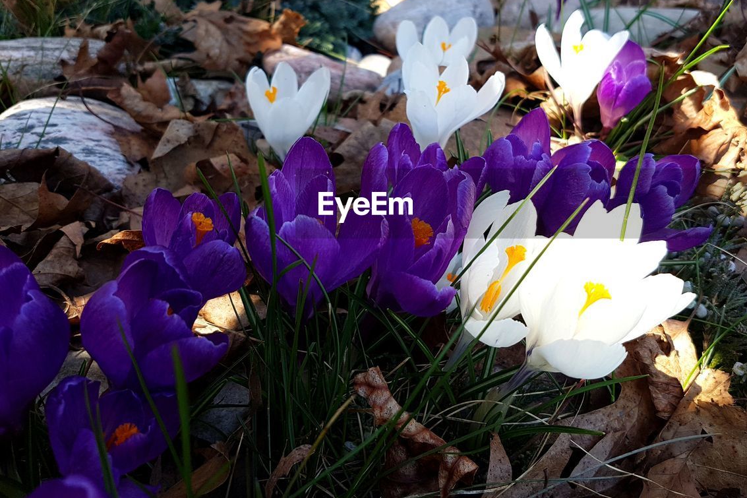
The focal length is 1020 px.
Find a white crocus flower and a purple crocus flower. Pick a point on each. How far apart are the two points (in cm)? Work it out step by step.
White crocus flower: at (596, 294), depth ≈ 29.9 cm
Purple crocus flower: at (309, 230), depth ≈ 30.4 cm
Gap across the image ≈ 8.6 cm
Depth gap = 30.4 − 29.9 = 0.5 cm
Straight-line distance = √(gap across the image² + depth gap²) = √(8.6² + 0.5²) = 8.6 cm
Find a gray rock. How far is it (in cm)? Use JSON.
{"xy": [437, 3], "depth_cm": 68.9}
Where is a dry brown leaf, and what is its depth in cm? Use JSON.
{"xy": [231, 36], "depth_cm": 56.5}
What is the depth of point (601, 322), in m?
0.296
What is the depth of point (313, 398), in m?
0.326
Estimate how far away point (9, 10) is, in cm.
58.4
